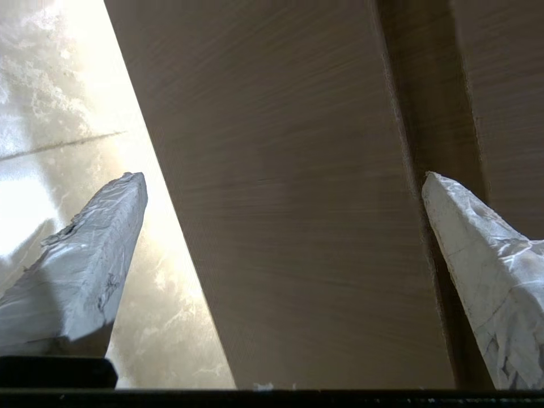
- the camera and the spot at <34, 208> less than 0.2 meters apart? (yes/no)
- no
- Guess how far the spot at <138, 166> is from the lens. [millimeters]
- Roughly 521 millimeters.
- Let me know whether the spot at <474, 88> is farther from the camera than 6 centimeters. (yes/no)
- yes
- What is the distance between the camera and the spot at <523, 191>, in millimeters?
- About 148 millimeters from the camera.
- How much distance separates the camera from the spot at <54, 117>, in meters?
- About 0.459 meters from the camera.
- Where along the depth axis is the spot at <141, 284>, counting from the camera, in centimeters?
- Maybe 51.3 centimeters.
